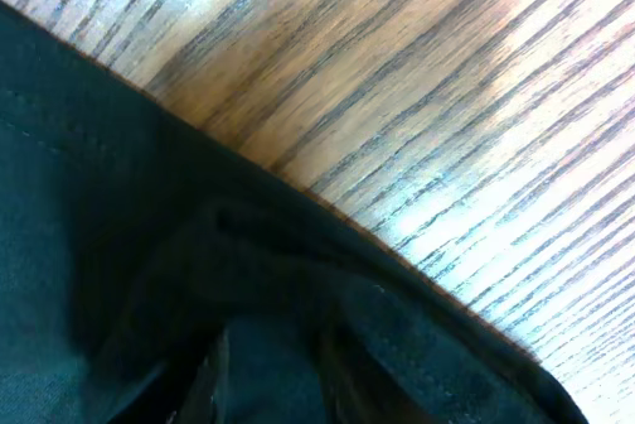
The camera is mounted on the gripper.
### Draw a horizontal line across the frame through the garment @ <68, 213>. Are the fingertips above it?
no

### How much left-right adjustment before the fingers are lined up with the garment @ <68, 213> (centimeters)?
4.1 cm to the left

